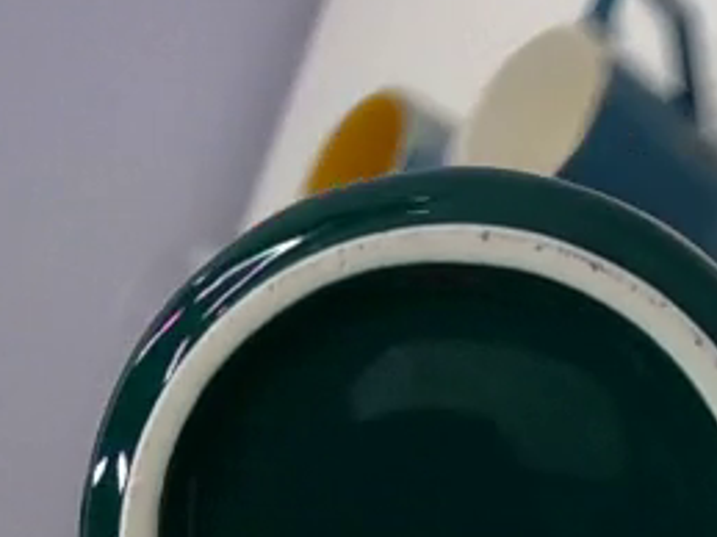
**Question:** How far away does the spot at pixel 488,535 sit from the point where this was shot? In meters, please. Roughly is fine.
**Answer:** 0.11 meters

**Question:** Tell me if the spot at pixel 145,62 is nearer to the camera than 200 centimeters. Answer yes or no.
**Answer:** yes

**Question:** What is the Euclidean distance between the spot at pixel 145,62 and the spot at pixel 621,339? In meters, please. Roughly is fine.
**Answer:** 0.88 meters

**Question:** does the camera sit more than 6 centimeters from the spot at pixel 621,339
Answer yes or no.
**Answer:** yes

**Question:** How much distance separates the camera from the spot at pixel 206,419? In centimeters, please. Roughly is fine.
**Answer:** 11 centimeters

